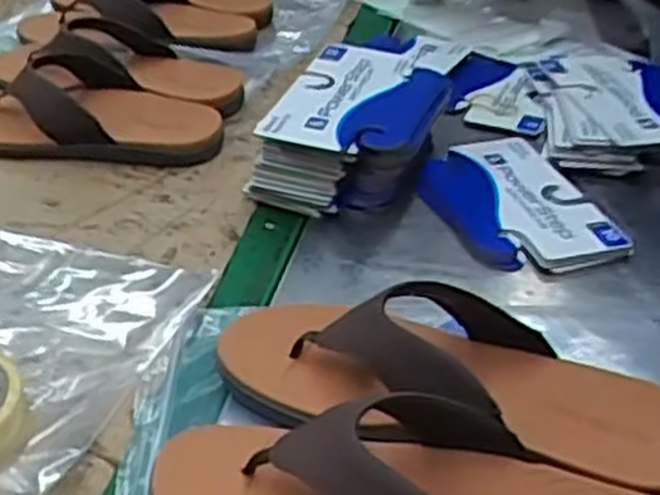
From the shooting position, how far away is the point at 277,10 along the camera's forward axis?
112.1cm

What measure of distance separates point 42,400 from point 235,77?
464 millimetres

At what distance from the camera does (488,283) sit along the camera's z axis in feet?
2.206

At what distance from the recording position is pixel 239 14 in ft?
3.458

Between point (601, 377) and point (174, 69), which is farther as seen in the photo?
point (174, 69)

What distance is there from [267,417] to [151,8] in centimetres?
63.0

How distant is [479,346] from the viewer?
22.17 inches

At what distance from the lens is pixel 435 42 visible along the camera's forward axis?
1.027 meters

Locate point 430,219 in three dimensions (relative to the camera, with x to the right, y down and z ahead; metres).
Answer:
(0.083, -0.023, 0.742)

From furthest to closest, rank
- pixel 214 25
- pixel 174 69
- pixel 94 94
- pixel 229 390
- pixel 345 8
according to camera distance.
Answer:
pixel 345 8 > pixel 214 25 > pixel 174 69 > pixel 94 94 > pixel 229 390

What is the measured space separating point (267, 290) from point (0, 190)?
0.288m

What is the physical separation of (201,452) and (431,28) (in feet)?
2.384

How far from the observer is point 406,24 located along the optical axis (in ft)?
3.589

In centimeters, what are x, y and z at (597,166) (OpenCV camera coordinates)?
(23.5, -7.1, 79.9)

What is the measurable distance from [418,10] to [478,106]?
0.886 feet

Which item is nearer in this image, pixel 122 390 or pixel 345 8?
pixel 122 390

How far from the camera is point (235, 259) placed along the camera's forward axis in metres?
0.701

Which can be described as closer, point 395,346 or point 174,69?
point 395,346

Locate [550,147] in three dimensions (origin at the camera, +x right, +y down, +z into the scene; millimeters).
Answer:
(196, -89, 810)

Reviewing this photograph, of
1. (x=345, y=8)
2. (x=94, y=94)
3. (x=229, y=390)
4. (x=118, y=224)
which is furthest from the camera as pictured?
(x=345, y=8)

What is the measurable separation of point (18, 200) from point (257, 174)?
21.2 cm

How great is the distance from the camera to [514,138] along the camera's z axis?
0.837 metres

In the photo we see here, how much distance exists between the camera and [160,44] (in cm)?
96.5
